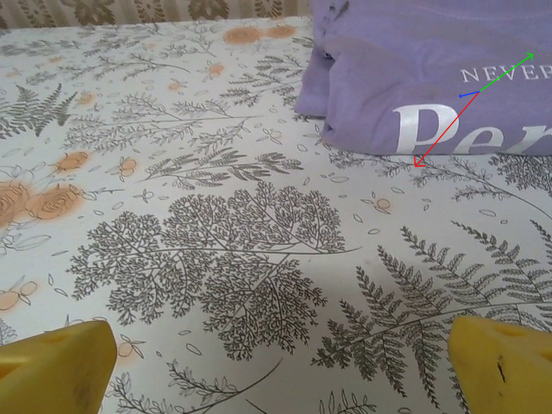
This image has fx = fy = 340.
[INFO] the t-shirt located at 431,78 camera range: 21 centimeters
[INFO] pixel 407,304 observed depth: 16 centimeters
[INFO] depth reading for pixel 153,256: 19 centimeters
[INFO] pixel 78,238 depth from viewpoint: 20 centimeters
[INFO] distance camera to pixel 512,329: 8 centimeters
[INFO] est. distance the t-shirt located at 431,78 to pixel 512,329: 17 centimeters
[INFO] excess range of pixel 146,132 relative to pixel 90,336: 18 centimeters
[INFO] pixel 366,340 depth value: 15 centimeters
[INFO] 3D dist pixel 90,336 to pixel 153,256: 11 centimeters
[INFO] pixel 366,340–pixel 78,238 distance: 17 centimeters
